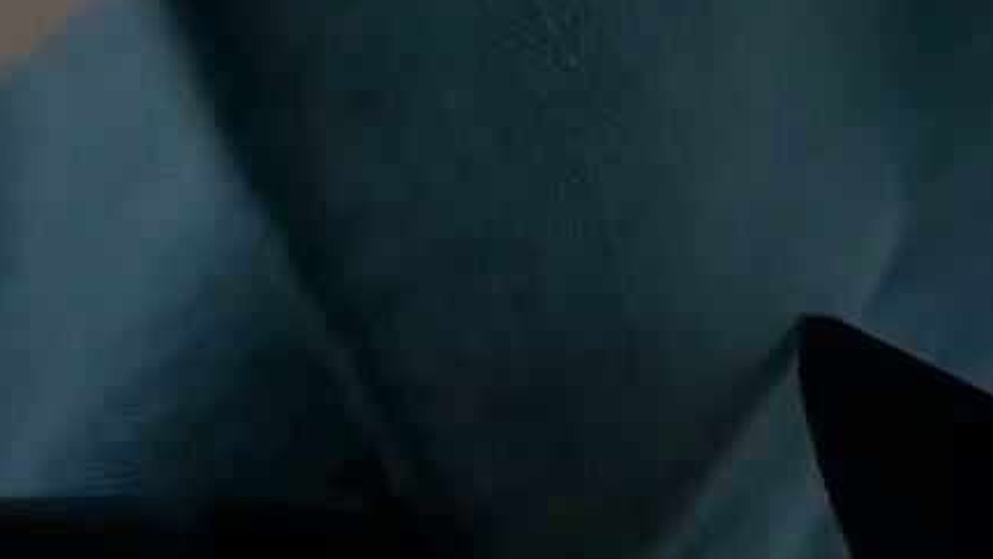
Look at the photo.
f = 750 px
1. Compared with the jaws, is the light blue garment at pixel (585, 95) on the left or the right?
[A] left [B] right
A
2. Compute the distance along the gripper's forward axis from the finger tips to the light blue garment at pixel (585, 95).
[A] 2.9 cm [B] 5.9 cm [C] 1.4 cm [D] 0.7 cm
A
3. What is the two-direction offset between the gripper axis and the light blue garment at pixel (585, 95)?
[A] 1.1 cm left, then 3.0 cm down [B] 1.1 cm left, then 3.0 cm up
B
